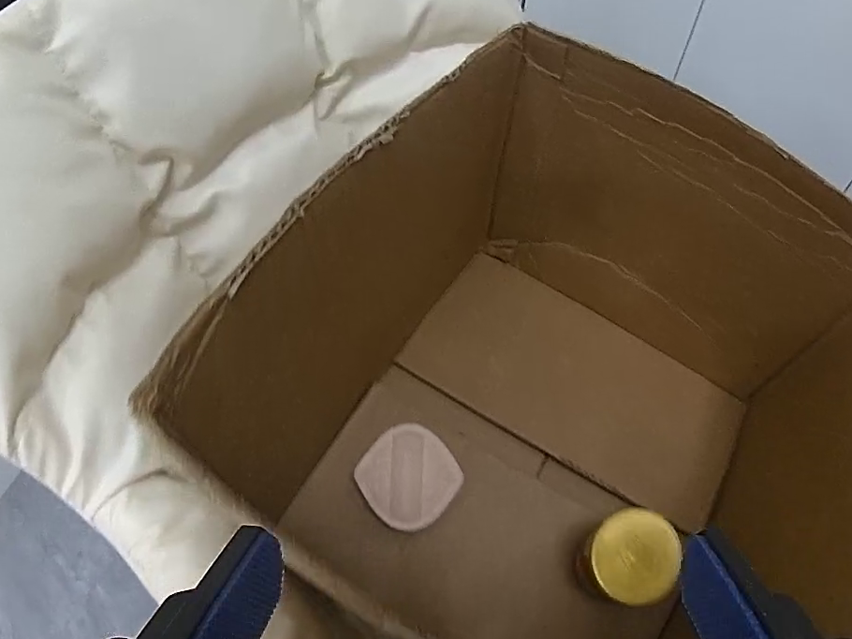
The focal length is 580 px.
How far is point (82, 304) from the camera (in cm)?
26.3
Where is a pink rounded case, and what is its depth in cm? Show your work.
Pixel: (408, 480)
Edges: (373, 512), (443, 443)
Apparent size = √((443 - 373)² + (512 - 443)²) = 98 px
Actual size ≈ 6.4 cm
Distance from the camera = focal length · actual size / apparent size = 580 · 6.4 / 98 = 37.9 cm
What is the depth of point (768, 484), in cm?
32.9
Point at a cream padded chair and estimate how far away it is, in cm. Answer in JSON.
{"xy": [109, 170], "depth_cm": 26.1}
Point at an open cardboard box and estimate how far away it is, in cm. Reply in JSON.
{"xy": [690, 150], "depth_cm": 30.5}
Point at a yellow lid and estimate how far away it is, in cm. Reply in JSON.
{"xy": [636, 555], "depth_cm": 31.1}
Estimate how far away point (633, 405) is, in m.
0.43
